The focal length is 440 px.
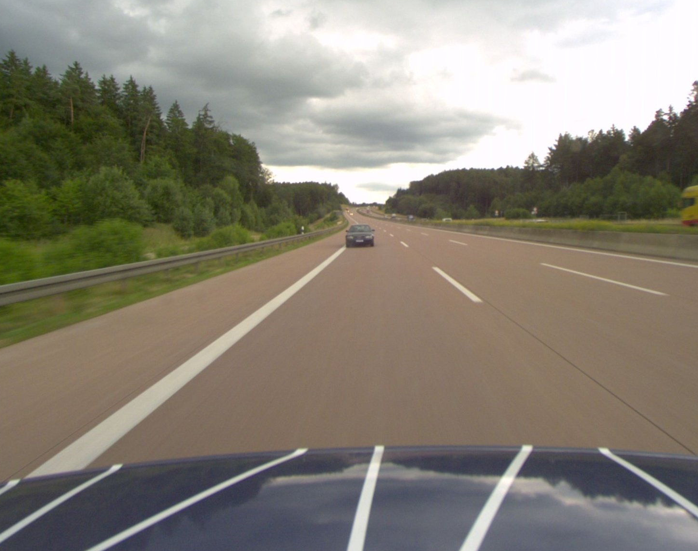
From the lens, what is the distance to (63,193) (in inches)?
1878

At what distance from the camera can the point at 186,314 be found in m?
8.70

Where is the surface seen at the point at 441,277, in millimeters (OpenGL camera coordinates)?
(2668, -40, -12247)

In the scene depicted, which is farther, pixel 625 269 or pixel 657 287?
pixel 625 269

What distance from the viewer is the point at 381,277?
12894 millimetres

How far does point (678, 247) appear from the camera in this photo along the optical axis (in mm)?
13857

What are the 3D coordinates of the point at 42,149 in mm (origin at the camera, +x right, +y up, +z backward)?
(-41620, 17562, -61745)

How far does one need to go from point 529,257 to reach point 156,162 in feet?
247

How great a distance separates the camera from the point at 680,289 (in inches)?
354

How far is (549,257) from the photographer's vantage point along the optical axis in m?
16.6

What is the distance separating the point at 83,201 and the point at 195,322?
169 feet

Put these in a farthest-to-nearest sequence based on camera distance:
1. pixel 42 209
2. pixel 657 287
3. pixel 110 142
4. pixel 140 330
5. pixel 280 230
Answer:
pixel 110 142 > pixel 42 209 > pixel 280 230 > pixel 657 287 > pixel 140 330

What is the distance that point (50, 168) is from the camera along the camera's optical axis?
5494 centimetres

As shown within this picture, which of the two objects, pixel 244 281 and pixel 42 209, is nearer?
pixel 244 281

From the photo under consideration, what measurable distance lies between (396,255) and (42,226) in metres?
38.4

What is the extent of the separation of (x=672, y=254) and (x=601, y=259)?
7.13ft

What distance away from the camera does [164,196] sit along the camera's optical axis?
72.2 meters

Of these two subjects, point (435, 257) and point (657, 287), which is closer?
point (657, 287)

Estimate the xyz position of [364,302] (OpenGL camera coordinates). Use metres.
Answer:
(0.37, -0.53, -9.02)

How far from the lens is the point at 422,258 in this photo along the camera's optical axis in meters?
18.0

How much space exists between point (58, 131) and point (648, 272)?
7461 centimetres

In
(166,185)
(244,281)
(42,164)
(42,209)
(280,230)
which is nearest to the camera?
(244,281)

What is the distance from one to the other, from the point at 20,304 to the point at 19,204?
42.3 metres
